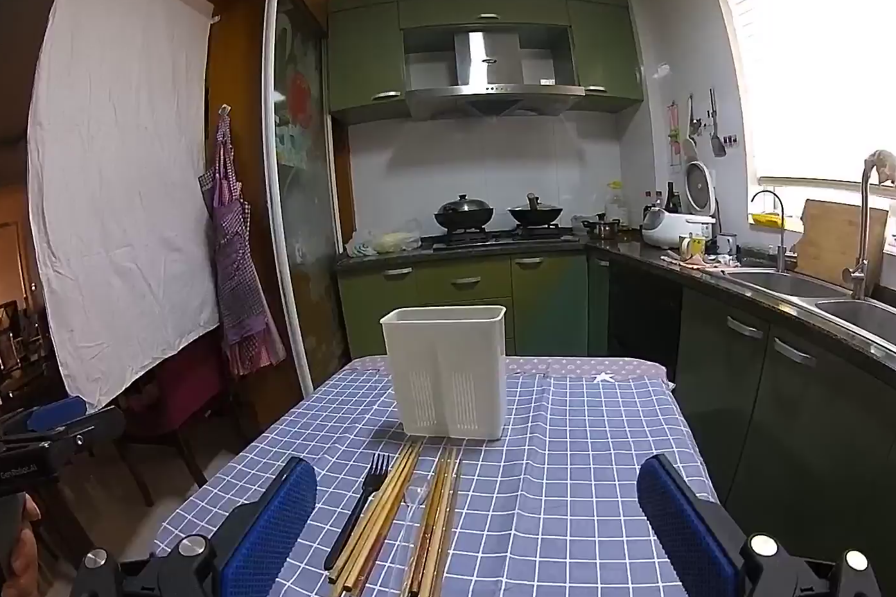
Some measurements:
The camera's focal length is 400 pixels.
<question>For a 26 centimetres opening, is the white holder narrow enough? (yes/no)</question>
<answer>yes</answer>
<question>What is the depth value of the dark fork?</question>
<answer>37.8 centimetres</answer>
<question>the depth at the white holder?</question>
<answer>46.7 centimetres</answer>
